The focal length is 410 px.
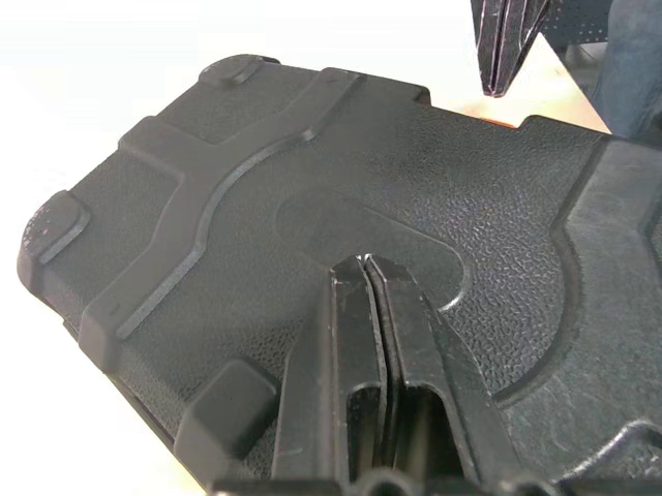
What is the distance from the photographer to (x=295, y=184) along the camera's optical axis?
13.0cm

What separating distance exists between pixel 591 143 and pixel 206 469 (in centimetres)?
13.0

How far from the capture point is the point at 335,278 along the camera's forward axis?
0.088 m

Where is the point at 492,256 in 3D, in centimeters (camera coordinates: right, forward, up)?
(4.1, 10.2, -0.2)

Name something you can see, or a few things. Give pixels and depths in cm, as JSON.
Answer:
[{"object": "textured lid", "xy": [259, 207], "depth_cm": 12.8}]

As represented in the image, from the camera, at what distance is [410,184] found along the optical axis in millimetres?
121

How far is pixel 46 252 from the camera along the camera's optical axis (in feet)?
0.447

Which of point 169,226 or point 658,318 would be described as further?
point 169,226

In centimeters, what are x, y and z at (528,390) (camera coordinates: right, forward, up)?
(4.0, 8.2, -2.9)

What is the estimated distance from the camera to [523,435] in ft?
0.254

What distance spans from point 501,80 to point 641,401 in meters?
0.126

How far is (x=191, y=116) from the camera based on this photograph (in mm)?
167

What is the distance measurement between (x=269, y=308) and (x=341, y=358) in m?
0.048

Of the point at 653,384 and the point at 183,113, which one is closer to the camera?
the point at 653,384

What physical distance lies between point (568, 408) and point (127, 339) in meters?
0.108

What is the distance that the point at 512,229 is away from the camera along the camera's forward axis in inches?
4.13

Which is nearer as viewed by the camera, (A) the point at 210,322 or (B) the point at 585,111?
(A) the point at 210,322

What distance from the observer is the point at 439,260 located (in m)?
0.105
